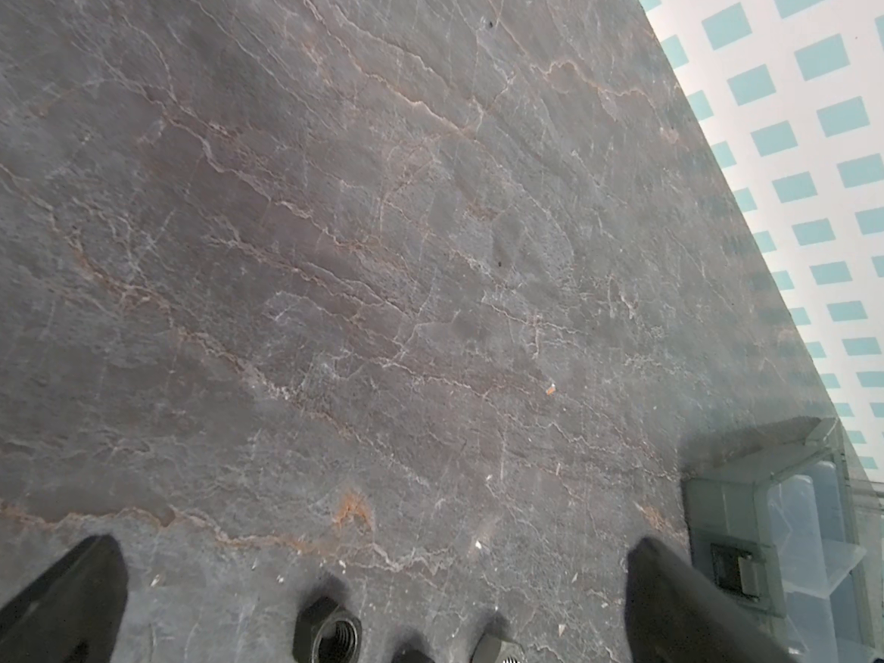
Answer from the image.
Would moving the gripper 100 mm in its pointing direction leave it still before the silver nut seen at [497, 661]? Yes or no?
No

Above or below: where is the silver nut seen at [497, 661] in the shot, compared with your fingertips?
Below

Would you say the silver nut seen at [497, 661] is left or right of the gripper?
Right

